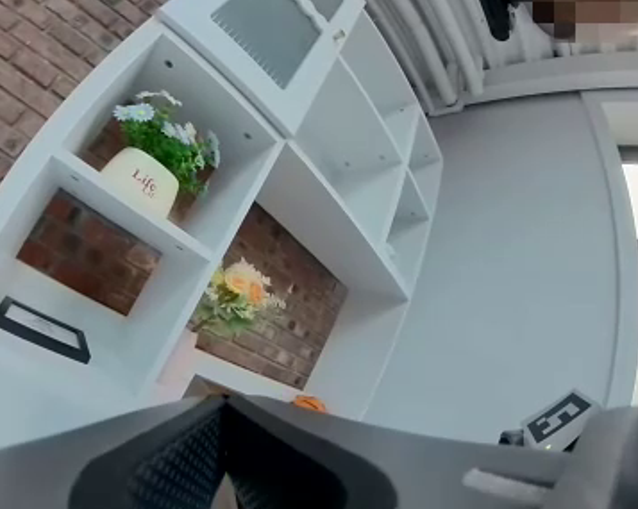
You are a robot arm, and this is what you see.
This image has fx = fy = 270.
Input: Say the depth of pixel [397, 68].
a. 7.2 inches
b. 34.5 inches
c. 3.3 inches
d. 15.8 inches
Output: b.
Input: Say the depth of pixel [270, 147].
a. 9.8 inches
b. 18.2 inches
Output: b.
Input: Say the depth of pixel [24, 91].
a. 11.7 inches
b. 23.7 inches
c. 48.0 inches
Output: a.
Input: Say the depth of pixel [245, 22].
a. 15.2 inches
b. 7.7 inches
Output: a.
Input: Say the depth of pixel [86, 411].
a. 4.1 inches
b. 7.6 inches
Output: b.
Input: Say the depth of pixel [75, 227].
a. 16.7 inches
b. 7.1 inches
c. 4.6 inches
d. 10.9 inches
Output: a.
